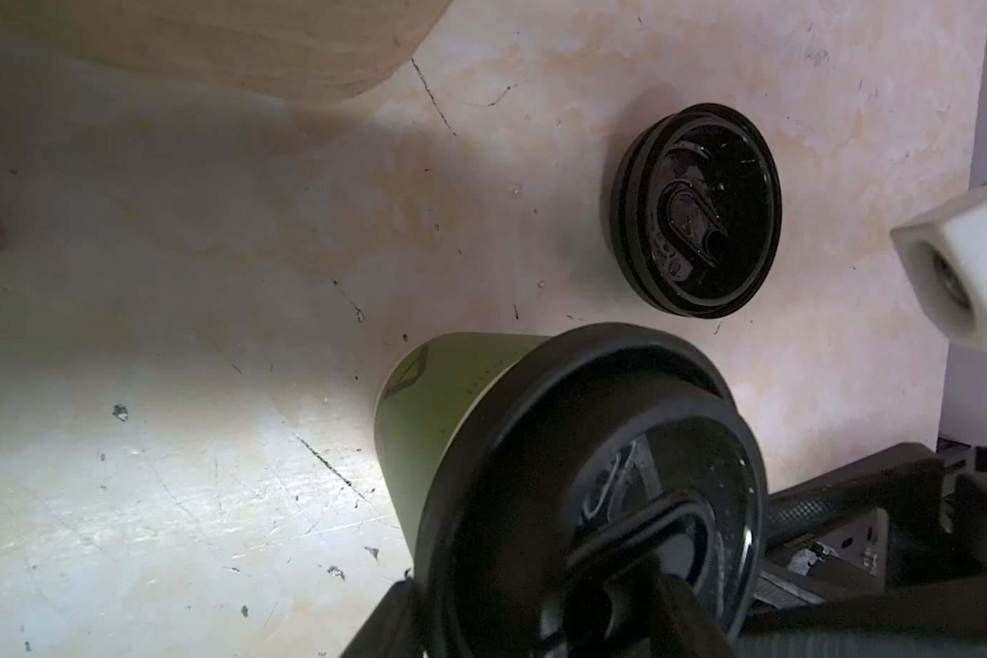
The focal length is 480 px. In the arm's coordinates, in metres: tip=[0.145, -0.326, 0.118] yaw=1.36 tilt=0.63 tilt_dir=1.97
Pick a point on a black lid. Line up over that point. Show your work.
Black lid: at (579, 494)
Spot straight below the gripper: (530, 610)
Offset right in the picture ~ 0.002 m
Offset up in the picture ~ 0.027 m
Picture right, in the arm's axes = (cos(yaw), sin(yaw)) = (cos(1.36), sin(1.36)) = (0.209, 0.978)
Picture up, in the arm's axes = (-sin(yaw), cos(yaw)) = (-0.978, 0.209)
Move = offset right * picture right + offset up * picture up = 0.002 * (0.209, 0.978) + 0.027 * (-0.978, 0.209) = (-0.026, 0.008) m
Goal = tip + move = (0.145, -0.326) + (-0.026, 0.008) = (0.119, -0.318) m
Length of the move = sqrt((-0.026)**2 + 0.008**2) = 0.027 m
Lined up before moving (within 0.02 m)? 0.027 >= 0.02, so no
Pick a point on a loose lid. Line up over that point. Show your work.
Loose lid: at (699, 210)
Spot straight below the gripper: (530, 610)
Offset right in the picture ~ 0.154 m
Offset up in the picture ~ 0.093 m
Picture right, in the arm's axes = (cos(yaw), sin(yaw)) = (cos(1.36), sin(1.36)) = (0.209, 0.978)
Picture up, in the arm's axes = (-sin(yaw), cos(yaw)) = (-0.978, 0.209)
Move = offset right * picture right + offset up * picture up = 0.154 * (0.209, 0.978) + 0.093 * (-0.978, 0.209) = (-0.059, 0.170) m
Goal = tip + move = (0.145, -0.326) + (-0.059, 0.170) = (0.086, -0.156) m
Length of the move = sqrt((-0.059)**2 + 0.170**2) = 0.180 m
Lined up before moving (within 0.02 m)? 0.180 >= 0.02, so no
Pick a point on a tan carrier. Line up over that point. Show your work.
Tan carrier: at (196, 4)
Spot straight below the gripper: (530, 610)
Offset right in the picture ~ -0.049 m
Offset up in the picture ~ 0.104 m
Picture right, in the arm's axes = (cos(yaw), sin(yaw)) = (cos(1.36), sin(1.36)) = (0.209, 0.978)
Picture up, in the arm's axes = (-sin(yaw), cos(yaw)) = (-0.978, 0.209)
Move = offset right * picture right + offset up * picture up = -0.049 * (0.209, 0.978) + 0.104 * (-0.978, 0.209) = (-0.112, -0.026) m
Goal = tip + move = (0.145, -0.326) + (-0.112, -0.026) = (0.033, -0.352) m
Length of the move = sqrt((-0.112)**2 + (-0.026)**2) = 0.115 m
Lined up before moving (within 0.02 m)? 0.115 >= 0.02, so no
